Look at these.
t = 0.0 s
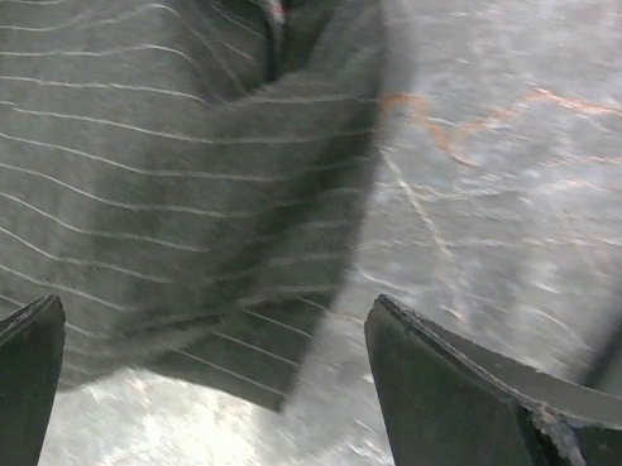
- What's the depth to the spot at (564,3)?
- about 213 mm
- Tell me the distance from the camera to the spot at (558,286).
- about 199 mm
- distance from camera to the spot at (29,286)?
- about 174 mm
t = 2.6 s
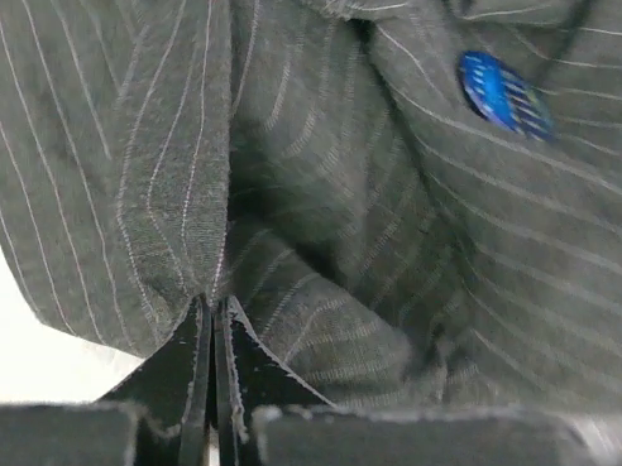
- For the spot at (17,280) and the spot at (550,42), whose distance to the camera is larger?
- the spot at (550,42)
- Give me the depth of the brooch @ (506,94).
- about 225 mm
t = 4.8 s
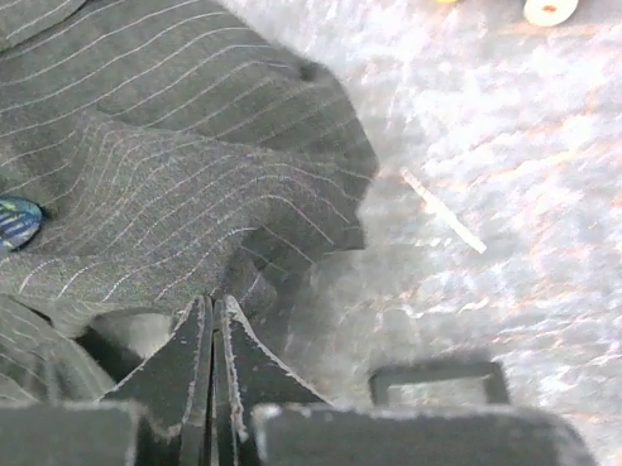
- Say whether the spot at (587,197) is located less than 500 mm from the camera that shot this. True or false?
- true
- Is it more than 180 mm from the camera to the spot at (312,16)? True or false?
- true
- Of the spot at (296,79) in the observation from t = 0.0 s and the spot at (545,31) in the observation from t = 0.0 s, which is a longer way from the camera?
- the spot at (545,31) in the observation from t = 0.0 s
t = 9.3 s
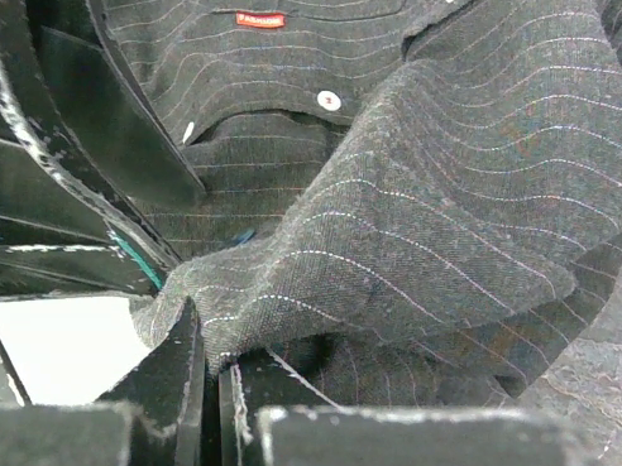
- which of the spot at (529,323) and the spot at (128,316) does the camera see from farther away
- the spot at (128,316)
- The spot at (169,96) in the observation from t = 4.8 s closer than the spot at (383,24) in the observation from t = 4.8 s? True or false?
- true
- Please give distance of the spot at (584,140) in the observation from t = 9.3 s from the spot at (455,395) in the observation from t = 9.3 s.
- about 93 mm
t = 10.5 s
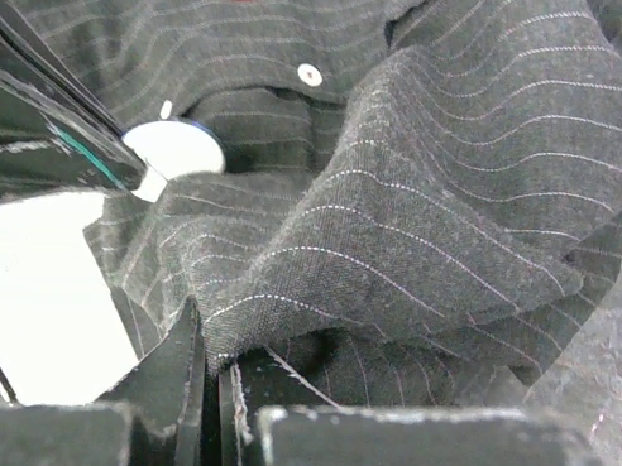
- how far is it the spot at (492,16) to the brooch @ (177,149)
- about 128 mm
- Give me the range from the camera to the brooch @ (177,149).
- about 195 mm
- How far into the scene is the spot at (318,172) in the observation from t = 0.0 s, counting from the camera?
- about 185 mm
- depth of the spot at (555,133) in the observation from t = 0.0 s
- about 207 mm
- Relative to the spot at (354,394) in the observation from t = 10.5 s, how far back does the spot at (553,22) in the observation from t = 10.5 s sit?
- about 54 mm
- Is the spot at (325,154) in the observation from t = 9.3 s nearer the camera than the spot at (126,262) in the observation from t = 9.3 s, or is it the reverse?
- the spot at (126,262) in the observation from t = 9.3 s
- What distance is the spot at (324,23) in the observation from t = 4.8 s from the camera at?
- about 392 mm
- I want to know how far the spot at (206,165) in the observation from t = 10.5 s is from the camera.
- about 200 mm
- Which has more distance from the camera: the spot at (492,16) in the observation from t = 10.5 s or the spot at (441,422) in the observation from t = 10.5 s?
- the spot at (492,16) in the observation from t = 10.5 s
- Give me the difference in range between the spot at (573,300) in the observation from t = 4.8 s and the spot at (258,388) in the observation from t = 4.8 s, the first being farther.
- about 255 mm
